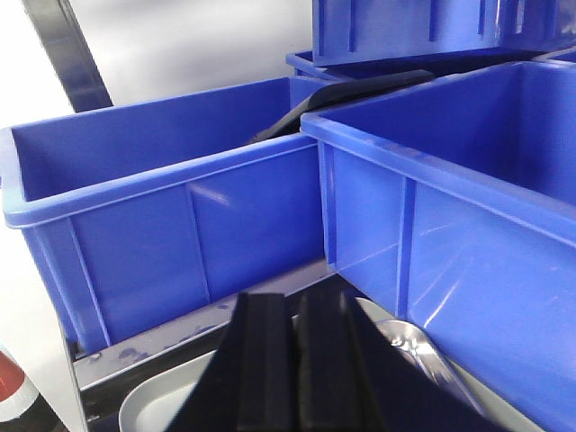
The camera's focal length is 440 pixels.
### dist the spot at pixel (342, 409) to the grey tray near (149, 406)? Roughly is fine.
35 cm

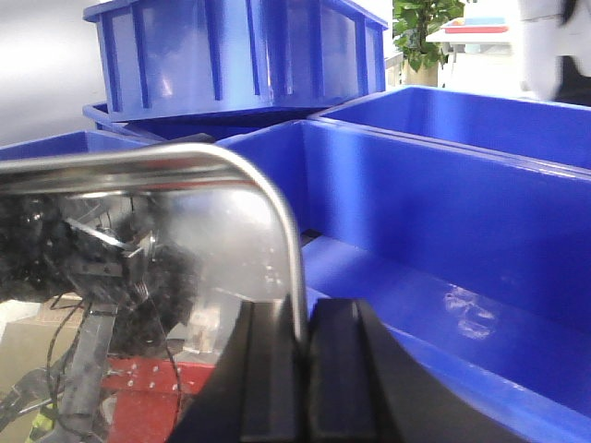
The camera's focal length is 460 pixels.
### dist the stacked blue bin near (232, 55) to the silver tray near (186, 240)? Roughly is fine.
46 cm

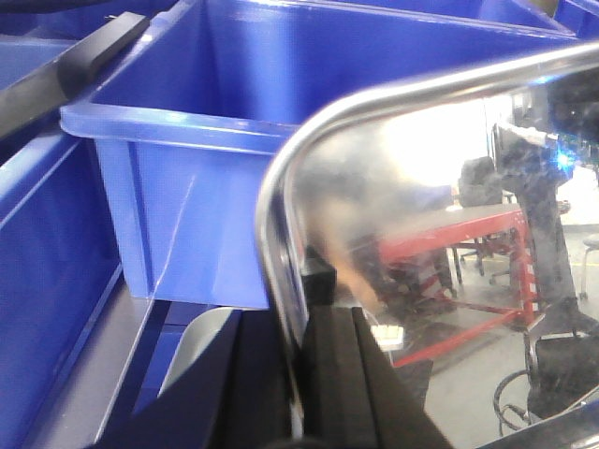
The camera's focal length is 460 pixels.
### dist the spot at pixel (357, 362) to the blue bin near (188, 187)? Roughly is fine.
25 cm

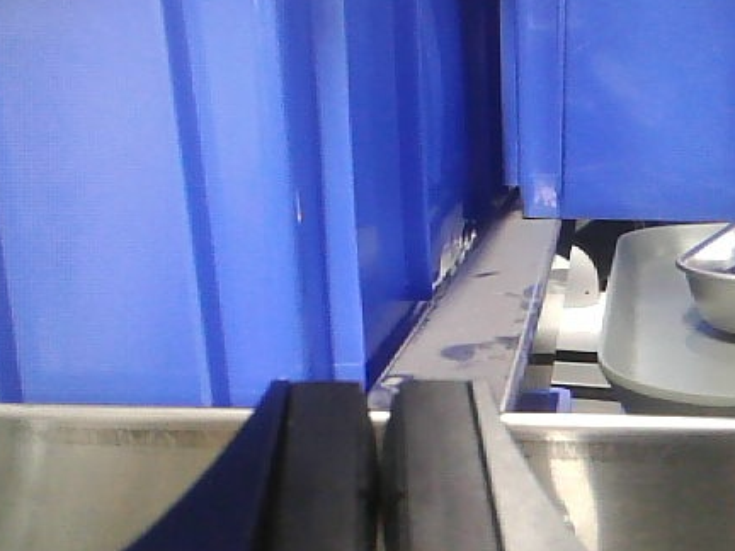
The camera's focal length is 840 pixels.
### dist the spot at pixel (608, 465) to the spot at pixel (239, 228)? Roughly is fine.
10 cm

